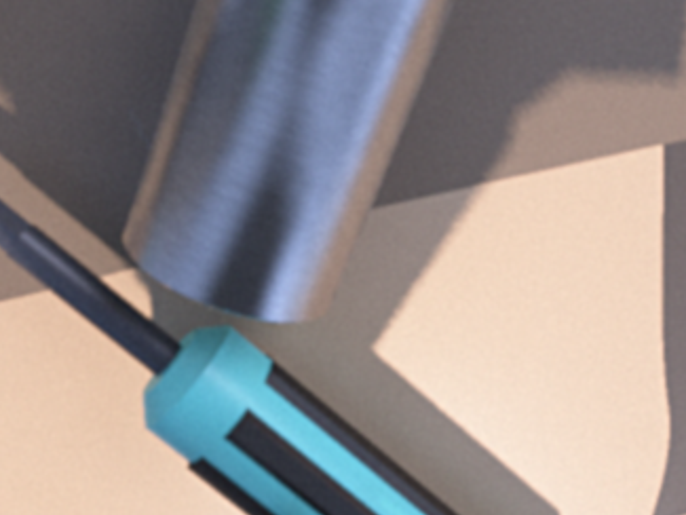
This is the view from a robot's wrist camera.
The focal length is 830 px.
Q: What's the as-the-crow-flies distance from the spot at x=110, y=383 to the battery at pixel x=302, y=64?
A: ~0.06 m
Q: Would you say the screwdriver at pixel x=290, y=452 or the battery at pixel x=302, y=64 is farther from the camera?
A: the screwdriver
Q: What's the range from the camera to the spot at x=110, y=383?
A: ~0.12 m
